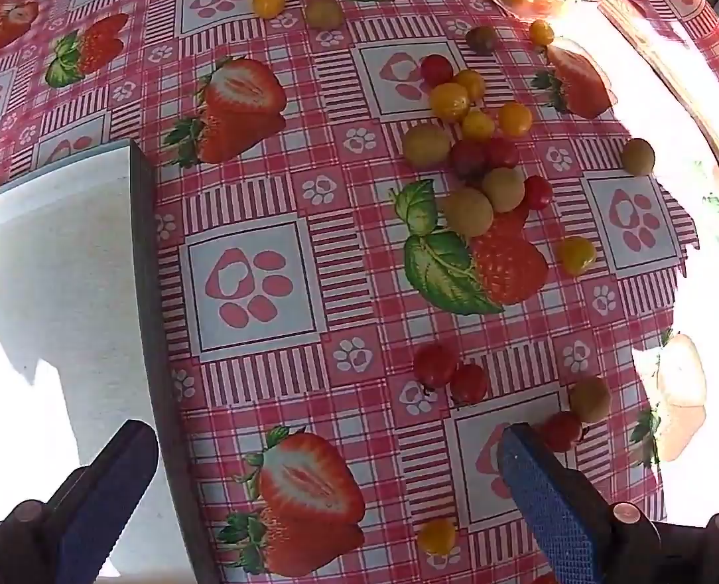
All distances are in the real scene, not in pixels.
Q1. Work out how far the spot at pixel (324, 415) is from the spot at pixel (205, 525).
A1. roughly 93 millimetres

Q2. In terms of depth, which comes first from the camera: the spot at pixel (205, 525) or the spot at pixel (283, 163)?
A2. The spot at pixel (205, 525), I think.

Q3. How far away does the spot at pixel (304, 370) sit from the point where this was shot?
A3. 204 millimetres, roughly.

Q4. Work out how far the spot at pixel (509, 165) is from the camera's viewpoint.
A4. About 214 millimetres from the camera.

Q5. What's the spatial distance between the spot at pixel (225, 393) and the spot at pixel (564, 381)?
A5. Just about 186 millimetres.

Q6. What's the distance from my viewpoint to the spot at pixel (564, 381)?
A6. Around 206 millimetres.

